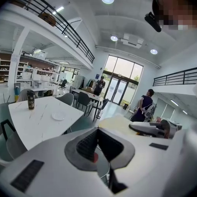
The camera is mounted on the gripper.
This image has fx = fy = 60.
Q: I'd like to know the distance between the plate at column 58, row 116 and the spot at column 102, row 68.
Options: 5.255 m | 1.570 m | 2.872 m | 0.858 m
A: 5.255 m
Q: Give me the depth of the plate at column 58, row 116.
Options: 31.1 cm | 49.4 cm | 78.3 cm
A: 49.4 cm
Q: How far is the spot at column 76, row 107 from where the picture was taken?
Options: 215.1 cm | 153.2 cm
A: 215.1 cm
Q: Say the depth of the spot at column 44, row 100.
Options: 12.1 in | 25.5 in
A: 25.5 in
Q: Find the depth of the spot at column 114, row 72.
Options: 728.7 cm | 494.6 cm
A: 494.6 cm
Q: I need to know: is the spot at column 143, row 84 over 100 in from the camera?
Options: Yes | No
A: Yes
